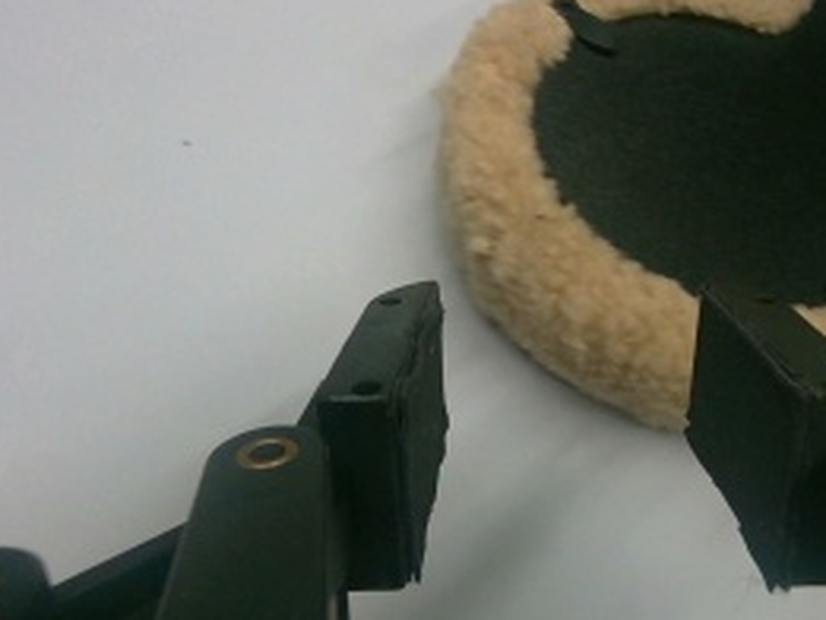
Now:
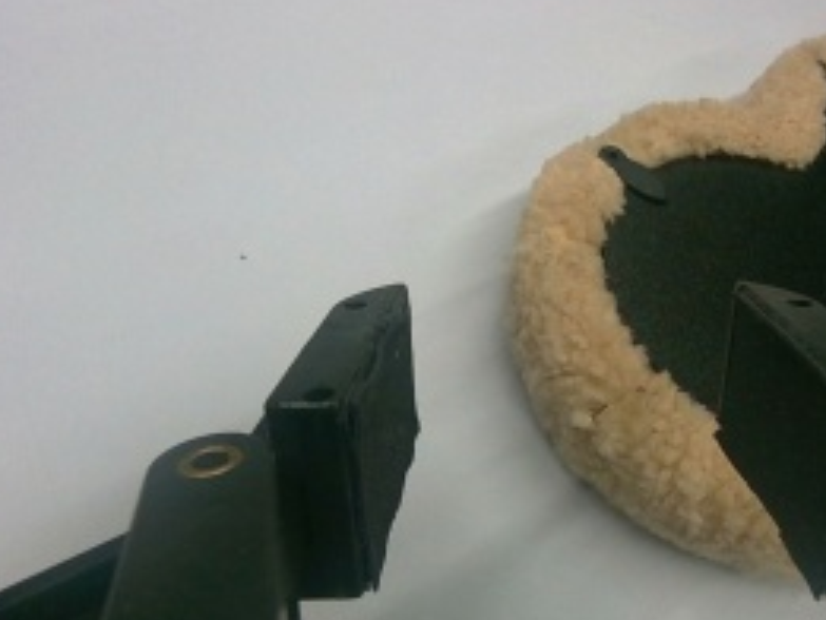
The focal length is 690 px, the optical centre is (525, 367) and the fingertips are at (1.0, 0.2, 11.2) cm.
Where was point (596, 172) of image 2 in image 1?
[542, 17]
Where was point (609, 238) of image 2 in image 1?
[543, 81]
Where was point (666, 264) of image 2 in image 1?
[609, 115]
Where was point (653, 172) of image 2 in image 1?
[607, 25]
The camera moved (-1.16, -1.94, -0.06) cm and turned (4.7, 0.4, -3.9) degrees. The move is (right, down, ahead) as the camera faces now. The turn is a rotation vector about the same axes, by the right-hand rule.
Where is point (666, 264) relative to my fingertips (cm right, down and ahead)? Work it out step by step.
Same point in image 1: (609, 115)
Lens distortion: small
With the camera's turn undone = (609, 115) rotated by (-4.7, -0.4, 3.9) degrees = (617, 183)
Shift in y = 183 − 264 = -81 px
Pixels from centre = 183 − 367 = -184 px
Depth = (focal length × move down − pixels from centre × move ahead) / shift = (690 × (-1.94) − (-184) × (-0.06)) / (-81) = (-1338.6 − 11.04) / (-81) = -1349.64 / (-81) = 16.7 cm
Right of the camera = (x − centre x) × depth / focal length = (666 − 525) × 16.7 / 690 = 3.4 cm
Down from the camera = (y − centre y) × depth / focal length = (264 − 367) × 16.7 / 690 = -2.5 cm
Offset = (right, down, depth) − fingertips = (3.4, -2.5, 16.7) − (1.0, 0.2, 11.2) = (2.4, -2.7, 5.5) cm
Between the fingers? no
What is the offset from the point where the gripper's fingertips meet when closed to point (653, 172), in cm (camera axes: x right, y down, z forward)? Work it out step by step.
Same point in image 1: (607, 25)
Lens distortion: small
With the camera's turn undone = (607, 25) rotated by (-4.7, -0.4, 3.9) degrees = (620, 99)
Shift in y = 99 − 172 = -73 px
Pixels from centre = 99 − 367 = -268 px
Depth = (focal length × move down − pixels from centre × move ahead) / shift = (690 × (-1.94) − (-268) × (-0.06)) / (-73) = (-1338.6 − 16.08) / (-73) = -1354.68 / (-73) = 18.6 cm
Right of the camera = (x − centre x) × depth / focal length = (653 − 525) × 18.6 / 690 = 3.5 cm
Down from the camera = (y − centre y) × depth / focal length = (172 − 367) × 18.6 / 690 = -5.3 cm
Offset = (right, down, depth) − fingertips = (3.5, -5.3, 18.6) − (1.0, 0.2, 11.2) = (2.5, -5.5, 7.4) cm
Between the fingers? no
